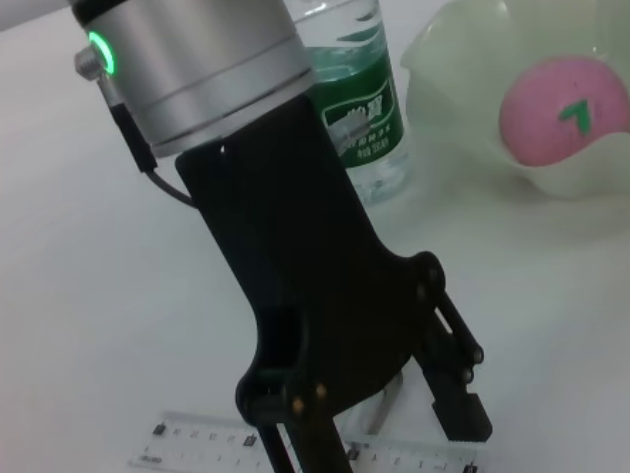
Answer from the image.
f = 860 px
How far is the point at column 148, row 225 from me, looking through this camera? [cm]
Approximately 52.3 cm.
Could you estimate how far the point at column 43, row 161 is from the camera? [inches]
Approximately 24.2 in.
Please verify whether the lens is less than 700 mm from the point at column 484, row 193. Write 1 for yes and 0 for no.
1
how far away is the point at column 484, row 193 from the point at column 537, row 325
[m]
Approximately 0.107 m.
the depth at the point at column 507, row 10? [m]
Approximately 0.527 m.
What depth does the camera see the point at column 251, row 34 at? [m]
Approximately 0.233 m.
